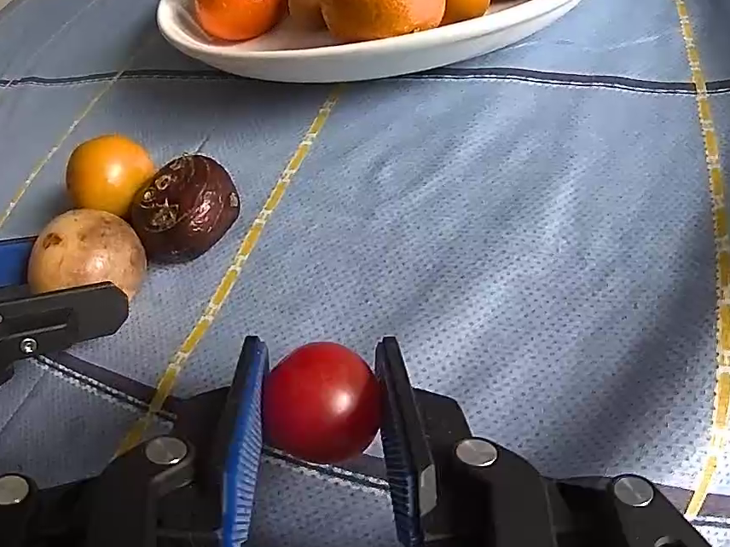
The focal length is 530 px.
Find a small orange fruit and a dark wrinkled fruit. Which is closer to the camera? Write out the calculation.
Small orange fruit: pixel (240, 2), depth: about 24.2 cm
Dark wrinkled fruit: pixel (183, 210), depth: about 17.8 cm
Compare the depths: 17.8 < 24.2
Closer: dark wrinkled fruit
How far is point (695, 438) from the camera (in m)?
0.092
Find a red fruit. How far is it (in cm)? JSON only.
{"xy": [321, 399], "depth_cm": 10.2}
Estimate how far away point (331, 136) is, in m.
0.211
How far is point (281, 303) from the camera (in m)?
0.167
